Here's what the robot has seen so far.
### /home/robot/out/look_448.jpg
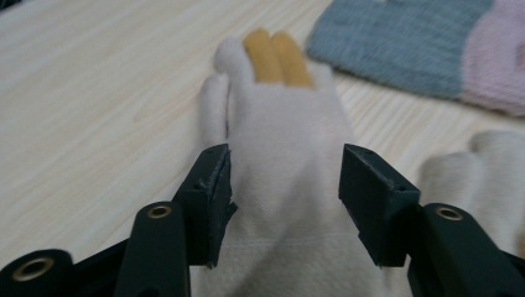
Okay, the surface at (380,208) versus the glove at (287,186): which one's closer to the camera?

the surface at (380,208)

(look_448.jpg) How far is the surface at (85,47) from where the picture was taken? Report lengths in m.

0.207 meters

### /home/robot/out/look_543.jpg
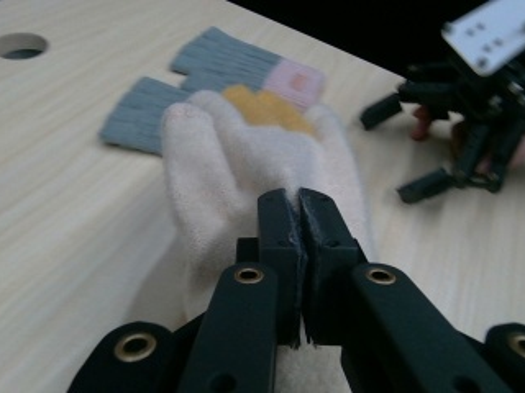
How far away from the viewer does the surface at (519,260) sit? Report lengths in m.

0.289 meters

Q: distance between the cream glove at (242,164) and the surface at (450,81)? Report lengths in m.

0.259 meters

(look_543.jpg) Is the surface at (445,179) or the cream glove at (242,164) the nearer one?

the cream glove at (242,164)

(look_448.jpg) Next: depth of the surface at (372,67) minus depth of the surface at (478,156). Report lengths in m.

0.026 meters

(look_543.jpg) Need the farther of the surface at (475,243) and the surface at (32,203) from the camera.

the surface at (475,243)

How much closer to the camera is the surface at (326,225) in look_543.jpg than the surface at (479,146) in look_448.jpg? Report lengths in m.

0.067 meters

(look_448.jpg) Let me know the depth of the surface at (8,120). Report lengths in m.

0.174 meters

